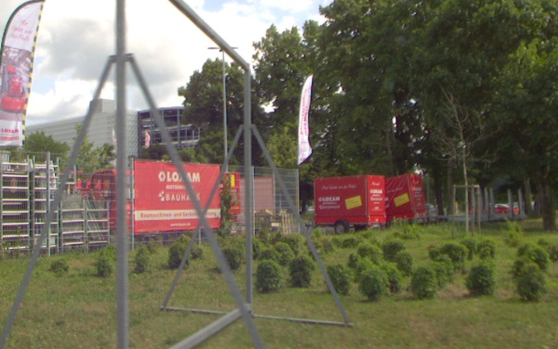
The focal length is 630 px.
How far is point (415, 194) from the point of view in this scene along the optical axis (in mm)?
29495

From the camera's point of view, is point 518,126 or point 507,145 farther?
point 518,126

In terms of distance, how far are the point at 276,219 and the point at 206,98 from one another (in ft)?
172

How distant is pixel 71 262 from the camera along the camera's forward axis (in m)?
12.4

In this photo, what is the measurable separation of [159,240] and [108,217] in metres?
1.71

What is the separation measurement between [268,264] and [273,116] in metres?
66.7

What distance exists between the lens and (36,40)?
12833mm

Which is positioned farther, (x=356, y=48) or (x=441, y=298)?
(x=356, y=48)

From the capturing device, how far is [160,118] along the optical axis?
4.06 metres

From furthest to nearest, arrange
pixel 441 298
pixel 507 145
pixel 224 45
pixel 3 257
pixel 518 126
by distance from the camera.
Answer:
pixel 518 126
pixel 507 145
pixel 3 257
pixel 441 298
pixel 224 45

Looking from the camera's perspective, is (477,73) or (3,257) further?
(477,73)

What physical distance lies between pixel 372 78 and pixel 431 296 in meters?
45.3

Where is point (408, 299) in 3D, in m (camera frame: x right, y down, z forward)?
(1.77, 1.70, 9.49)

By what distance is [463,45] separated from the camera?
34.6 metres

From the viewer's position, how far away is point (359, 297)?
968 cm

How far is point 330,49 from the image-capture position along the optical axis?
5687 cm

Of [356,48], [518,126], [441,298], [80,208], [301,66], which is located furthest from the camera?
[301,66]

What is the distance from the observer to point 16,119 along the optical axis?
12430mm

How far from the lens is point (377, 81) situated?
55.5m

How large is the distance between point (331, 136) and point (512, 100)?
160 ft

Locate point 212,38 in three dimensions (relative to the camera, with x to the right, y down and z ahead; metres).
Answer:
(-0.68, -1.32, 6.39)

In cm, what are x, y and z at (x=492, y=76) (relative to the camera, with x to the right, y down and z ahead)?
(918, -414, 3039)

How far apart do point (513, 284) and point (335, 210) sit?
16603 millimetres
